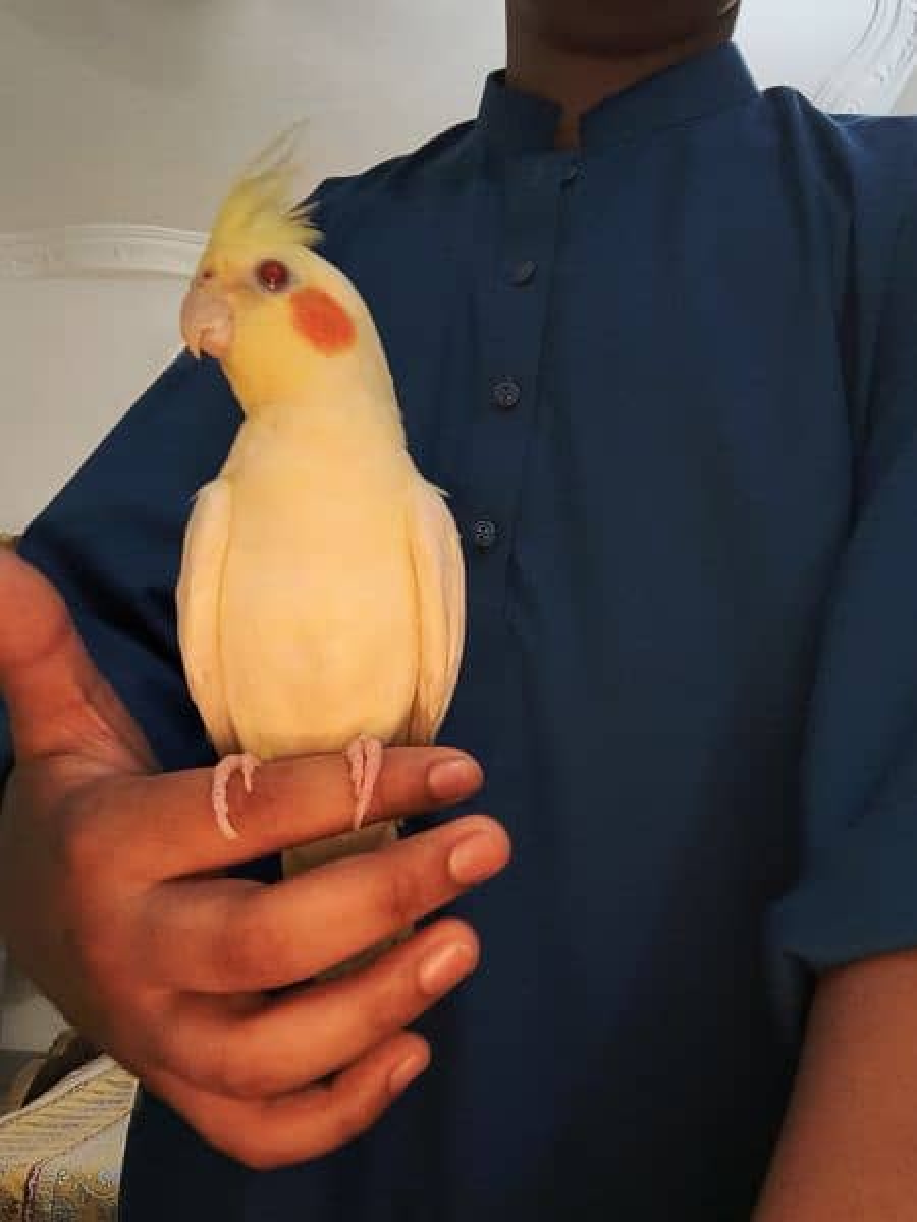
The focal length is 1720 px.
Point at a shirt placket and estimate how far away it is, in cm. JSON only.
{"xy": [512, 365], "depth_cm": 74.4}
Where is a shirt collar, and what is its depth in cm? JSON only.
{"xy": [620, 108], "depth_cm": 78.6}
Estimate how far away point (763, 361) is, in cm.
72.2
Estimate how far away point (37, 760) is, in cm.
63.0
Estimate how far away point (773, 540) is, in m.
0.689
